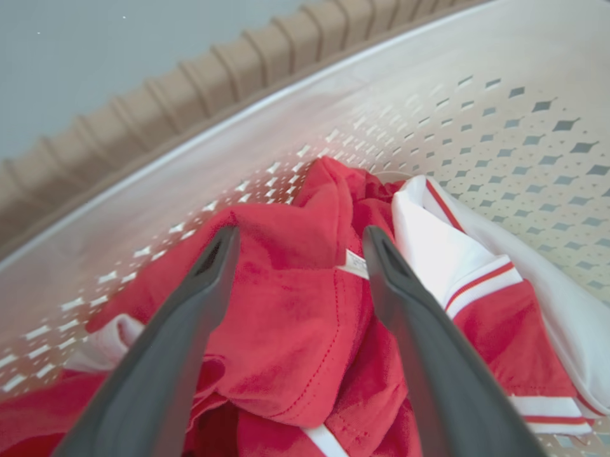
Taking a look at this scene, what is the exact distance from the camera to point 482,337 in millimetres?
145

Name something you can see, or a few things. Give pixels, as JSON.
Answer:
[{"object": "clothing", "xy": [291, 317]}]

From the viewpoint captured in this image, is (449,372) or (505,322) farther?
(505,322)

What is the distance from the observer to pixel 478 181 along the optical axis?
163 millimetres

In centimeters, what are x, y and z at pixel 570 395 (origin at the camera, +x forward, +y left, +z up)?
(12.6, -10.7, -6.8)

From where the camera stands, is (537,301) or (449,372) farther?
(537,301)

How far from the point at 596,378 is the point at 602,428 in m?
0.04

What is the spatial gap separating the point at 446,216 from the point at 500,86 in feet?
0.21

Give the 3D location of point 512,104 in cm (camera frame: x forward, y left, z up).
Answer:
(12.2, -8.2, 4.9)

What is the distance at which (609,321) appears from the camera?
0.14 meters

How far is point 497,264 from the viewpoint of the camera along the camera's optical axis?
14.5 centimetres

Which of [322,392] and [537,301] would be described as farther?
[537,301]

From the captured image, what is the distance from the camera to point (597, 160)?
0.12m

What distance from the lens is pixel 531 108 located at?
4.76 inches

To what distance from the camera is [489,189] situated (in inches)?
6.43

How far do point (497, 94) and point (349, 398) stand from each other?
0.13 metres

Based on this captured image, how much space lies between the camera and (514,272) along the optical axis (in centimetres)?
14.5

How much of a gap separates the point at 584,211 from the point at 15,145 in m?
0.26
